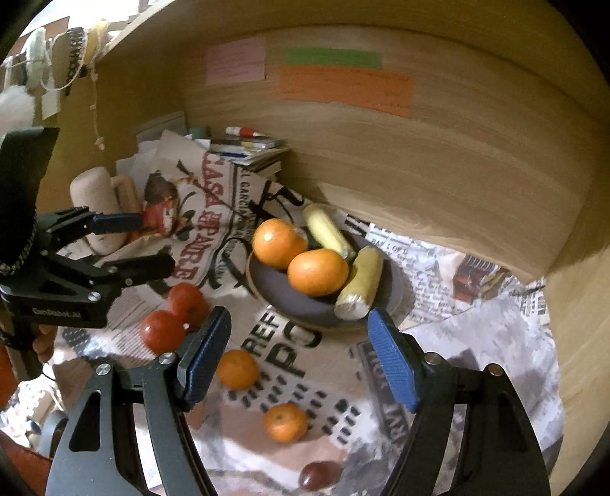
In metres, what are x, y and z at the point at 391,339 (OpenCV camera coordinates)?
(0.037, 0.035, 0.085)

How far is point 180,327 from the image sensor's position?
20.0 cm

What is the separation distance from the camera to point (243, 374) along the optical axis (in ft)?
0.58

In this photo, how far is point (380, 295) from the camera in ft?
0.87

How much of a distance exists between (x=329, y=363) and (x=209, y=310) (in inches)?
5.63

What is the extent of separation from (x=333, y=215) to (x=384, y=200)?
3.44 inches

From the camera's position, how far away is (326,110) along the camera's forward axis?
30.4 centimetres

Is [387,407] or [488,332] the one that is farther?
[488,332]

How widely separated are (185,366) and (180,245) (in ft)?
0.99

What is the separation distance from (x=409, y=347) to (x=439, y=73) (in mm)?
318

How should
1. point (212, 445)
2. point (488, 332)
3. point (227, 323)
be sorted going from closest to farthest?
point (227, 323)
point (212, 445)
point (488, 332)

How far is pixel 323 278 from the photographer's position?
9.08 inches

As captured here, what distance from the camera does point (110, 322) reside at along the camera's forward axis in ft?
0.67

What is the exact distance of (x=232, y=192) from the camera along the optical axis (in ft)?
1.06

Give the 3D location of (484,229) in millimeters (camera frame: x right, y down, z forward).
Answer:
(280, -35, 273)

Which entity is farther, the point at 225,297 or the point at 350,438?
the point at 225,297

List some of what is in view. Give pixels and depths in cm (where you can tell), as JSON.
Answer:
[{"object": "light wood-grain wall", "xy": [458, 172], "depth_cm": 25.7}, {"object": "shallow dark grey round plate", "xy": [290, 301], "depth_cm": 24.9}, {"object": "dark round plum-like fruit", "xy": [318, 475]}]

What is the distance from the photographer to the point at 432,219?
0.32m
